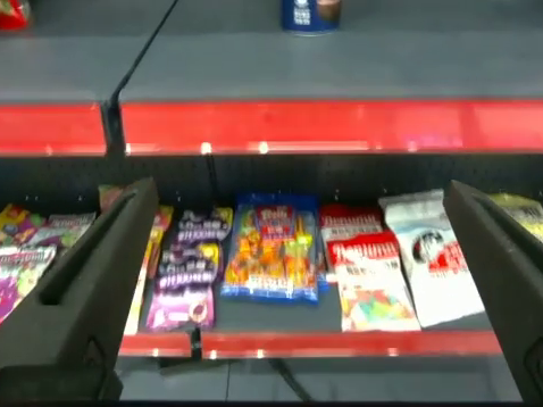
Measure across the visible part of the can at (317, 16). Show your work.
Real size ≈ 6.1 cm
Opposite edges: (282, 16), (340, 16)
Size in the image = 340 - 282 = 58 px
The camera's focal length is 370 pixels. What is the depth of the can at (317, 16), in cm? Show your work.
Distance = focal length × real size / size in the image = 370 × 6.1 / 58 = 38.9 cm
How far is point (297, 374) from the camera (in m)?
0.924
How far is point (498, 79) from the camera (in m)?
0.307
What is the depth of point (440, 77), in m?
0.311
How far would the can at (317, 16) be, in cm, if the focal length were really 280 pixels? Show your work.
Distance = focal length × real size / size in the image = 280 × 6.1 / 58 = 29.4 cm
